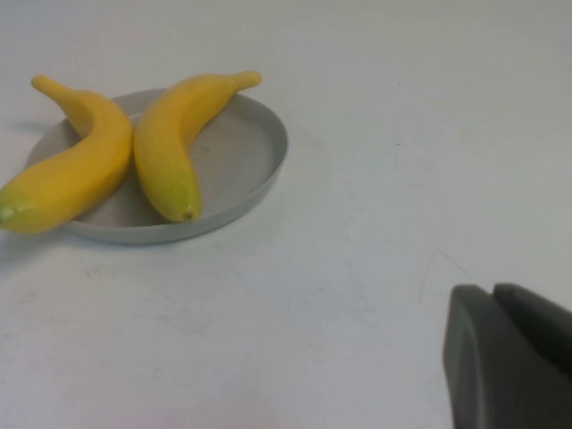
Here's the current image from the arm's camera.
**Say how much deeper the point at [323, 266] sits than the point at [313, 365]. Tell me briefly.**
Roughly 3.6 centimetres farther from the camera.

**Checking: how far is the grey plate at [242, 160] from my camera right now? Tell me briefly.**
29.3 centimetres from the camera.

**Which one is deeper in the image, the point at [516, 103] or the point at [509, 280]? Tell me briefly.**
The point at [516, 103], it's more distant.

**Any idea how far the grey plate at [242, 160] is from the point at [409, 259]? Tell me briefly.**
My estimate is 10.6 centimetres.

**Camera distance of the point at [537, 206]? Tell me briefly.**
The depth is 26.9 centimetres.

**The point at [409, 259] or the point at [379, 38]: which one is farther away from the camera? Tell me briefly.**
The point at [379, 38], I'd say.

